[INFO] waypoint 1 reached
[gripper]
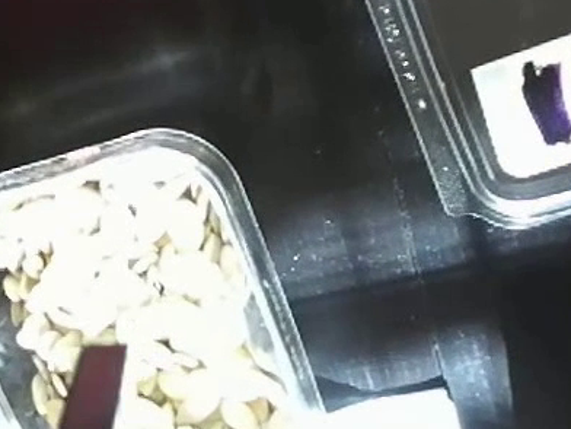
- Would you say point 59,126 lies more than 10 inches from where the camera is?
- Yes.
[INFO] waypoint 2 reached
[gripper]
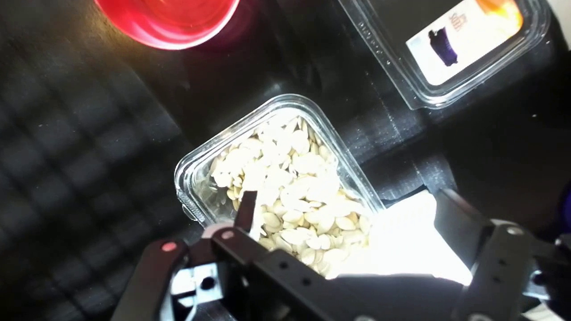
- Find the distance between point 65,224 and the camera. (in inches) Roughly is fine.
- The z-distance from the camera to point 65,224 is 15 inches.
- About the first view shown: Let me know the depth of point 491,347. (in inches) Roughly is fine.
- The distance from the camera to point 491,347 is 19 inches.
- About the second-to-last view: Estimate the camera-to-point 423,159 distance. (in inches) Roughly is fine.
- The depth of point 423,159 is 18 inches.
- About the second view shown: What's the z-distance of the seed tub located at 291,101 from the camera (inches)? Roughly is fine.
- The seed tub located at 291,101 sits 12 inches from the camera.
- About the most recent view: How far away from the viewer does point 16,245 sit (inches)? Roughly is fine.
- The estimated depth of point 16,245 from the camera is 15 inches.
